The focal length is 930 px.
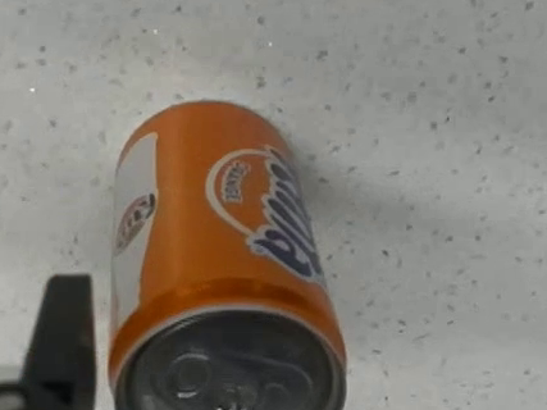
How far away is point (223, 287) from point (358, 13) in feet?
0.360

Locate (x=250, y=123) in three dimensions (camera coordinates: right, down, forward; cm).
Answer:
(-0.7, -2.4, 28.0)

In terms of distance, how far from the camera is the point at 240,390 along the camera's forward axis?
21.9 cm

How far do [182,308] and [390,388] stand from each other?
176 millimetres

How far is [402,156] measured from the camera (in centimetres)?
30.9

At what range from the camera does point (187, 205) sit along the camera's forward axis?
23.6cm

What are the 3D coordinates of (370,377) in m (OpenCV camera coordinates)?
(0.036, 0.065, 0.359)

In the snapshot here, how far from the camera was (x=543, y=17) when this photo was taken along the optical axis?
0.950ft

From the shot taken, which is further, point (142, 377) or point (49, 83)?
point (49, 83)

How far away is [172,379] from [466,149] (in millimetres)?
140

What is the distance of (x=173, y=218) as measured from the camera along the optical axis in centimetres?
23.4

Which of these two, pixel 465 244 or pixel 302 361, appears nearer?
pixel 302 361

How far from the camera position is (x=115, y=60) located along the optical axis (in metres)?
0.279

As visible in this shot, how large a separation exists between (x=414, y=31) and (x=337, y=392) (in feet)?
0.389

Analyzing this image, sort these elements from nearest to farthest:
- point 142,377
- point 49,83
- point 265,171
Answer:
point 142,377 → point 265,171 → point 49,83

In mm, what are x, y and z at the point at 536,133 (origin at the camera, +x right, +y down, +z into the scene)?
(83, -23, 311)

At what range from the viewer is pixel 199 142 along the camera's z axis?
264mm

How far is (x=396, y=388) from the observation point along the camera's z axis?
0.364m

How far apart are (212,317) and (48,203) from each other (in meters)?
0.115

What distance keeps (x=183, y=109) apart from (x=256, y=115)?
23mm

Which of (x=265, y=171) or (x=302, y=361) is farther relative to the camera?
(x=265, y=171)

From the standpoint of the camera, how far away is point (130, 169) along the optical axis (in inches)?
10.78

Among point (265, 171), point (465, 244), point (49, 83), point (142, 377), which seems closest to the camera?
point (142, 377)
